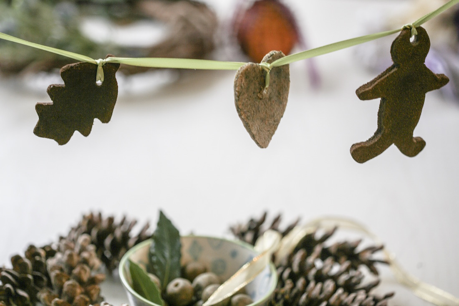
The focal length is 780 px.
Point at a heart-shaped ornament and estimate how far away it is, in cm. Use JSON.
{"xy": [261, 97], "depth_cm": 44.1}
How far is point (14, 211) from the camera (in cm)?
74.0
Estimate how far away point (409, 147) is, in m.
0.459
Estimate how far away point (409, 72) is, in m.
0.443
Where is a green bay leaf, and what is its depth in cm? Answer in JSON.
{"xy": [165, 251], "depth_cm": 54.3}
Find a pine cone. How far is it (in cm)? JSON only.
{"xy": [109, 236], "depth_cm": 58.4}
